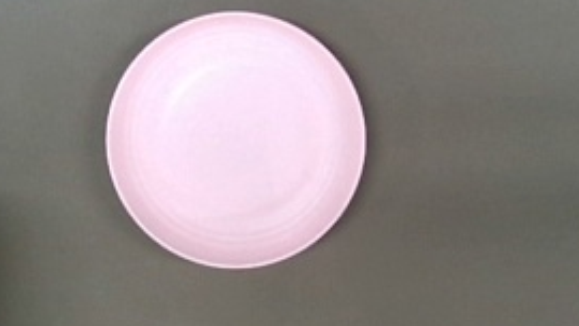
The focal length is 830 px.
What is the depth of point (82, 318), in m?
0.676
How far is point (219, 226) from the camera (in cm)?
66.5
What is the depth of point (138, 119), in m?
0.654
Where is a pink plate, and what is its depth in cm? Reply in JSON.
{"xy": [234, 134], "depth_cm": 66.0}
